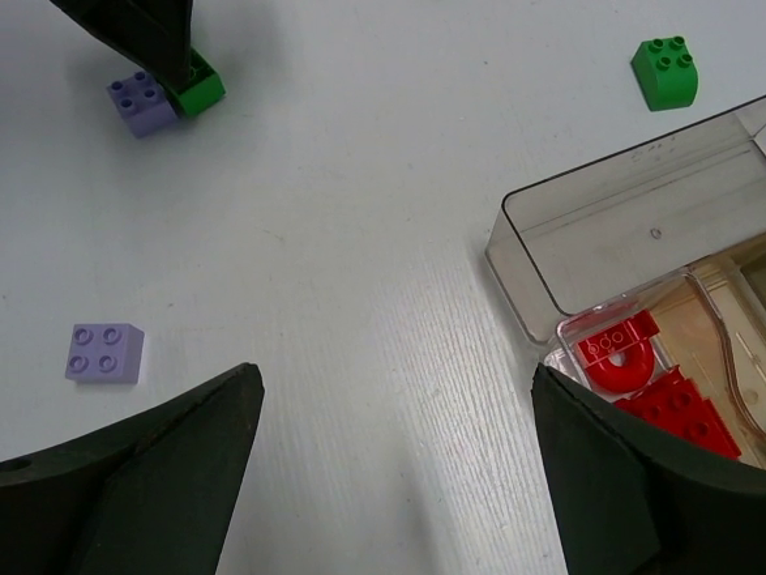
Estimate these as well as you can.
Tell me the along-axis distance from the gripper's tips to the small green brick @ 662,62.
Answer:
29.5cm
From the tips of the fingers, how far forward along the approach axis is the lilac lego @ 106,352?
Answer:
8.4cm
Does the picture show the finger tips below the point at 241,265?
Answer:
yes
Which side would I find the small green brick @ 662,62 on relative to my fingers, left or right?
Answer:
right
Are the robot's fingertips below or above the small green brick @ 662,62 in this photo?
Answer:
below
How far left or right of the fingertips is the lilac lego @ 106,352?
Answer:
17.0cm to the left
